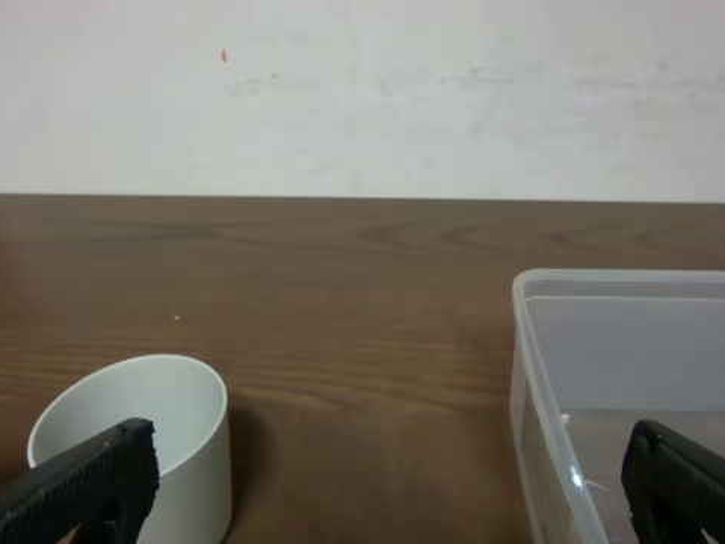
Measured along the approach axis, the fingertips are short of the container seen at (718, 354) by 17.8 centimeters.
In the left-right direction, the pale white cup seen at (160, 387) is displaced from the claw by 11.3 centimeters left.
For alignment with the container, the direction of travel is right.
The pale white cup seen at (160, 387) lies ahead of the gripper tips, along the gripper axis, by 12.7 centimeters.
